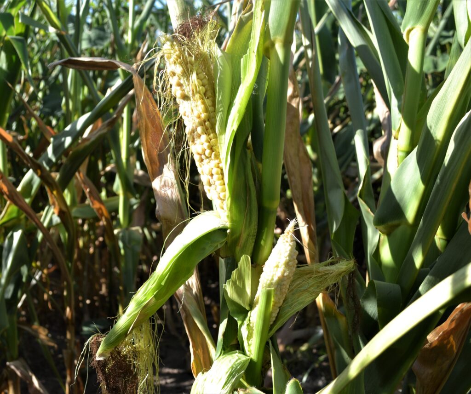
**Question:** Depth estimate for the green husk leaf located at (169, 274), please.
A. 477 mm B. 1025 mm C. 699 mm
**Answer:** C. 699 mm

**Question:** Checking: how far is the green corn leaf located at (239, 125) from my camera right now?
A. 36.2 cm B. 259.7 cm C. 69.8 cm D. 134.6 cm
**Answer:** C. 69.8 cm

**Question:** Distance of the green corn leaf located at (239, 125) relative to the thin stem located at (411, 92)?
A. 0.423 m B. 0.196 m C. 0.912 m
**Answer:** B. 0.196 m

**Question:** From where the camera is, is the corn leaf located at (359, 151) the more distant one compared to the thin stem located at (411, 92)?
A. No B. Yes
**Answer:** B. Yes

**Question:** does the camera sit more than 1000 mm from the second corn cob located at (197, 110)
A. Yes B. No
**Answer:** B. No

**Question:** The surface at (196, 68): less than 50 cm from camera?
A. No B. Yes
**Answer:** A. No

